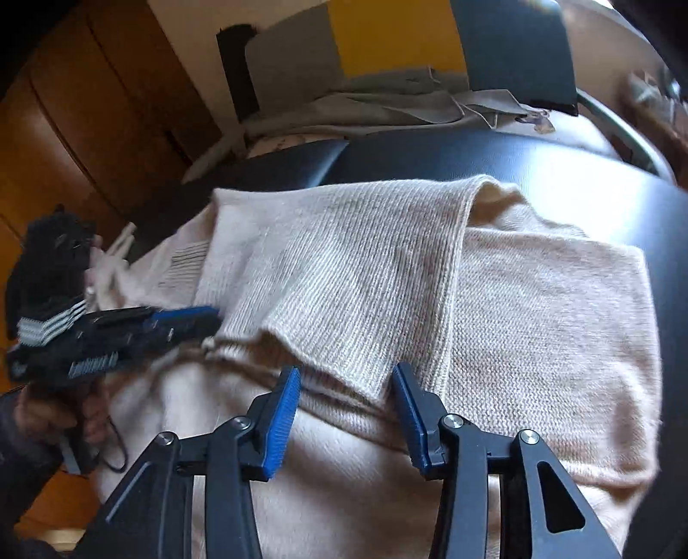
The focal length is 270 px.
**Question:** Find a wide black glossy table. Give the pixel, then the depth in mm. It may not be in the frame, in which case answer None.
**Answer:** (559,189), 180 millimetres

